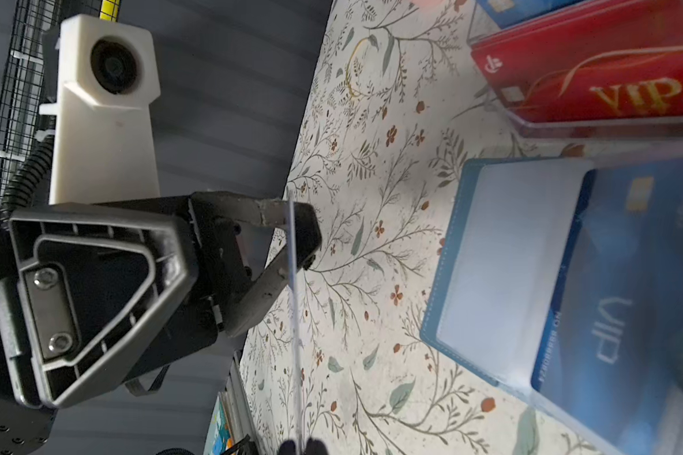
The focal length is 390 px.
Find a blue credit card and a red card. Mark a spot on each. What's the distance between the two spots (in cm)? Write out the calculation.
Blue credit card: at (649, 210), depth ≈ 12.5 cm
Red card: at (619, 60), depth ≈ 13.6 cm
Offset across the image ≈ 5.0 cm
Depth offset = 13.6 − 12.5 = 1.1 cm
Total distance = √(offset across the image² + depth offset²) = √(5.0² + 1.1²) = 5.1 cm
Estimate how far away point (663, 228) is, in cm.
12.0
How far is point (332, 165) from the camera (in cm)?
45.8
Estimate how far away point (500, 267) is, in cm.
18.9
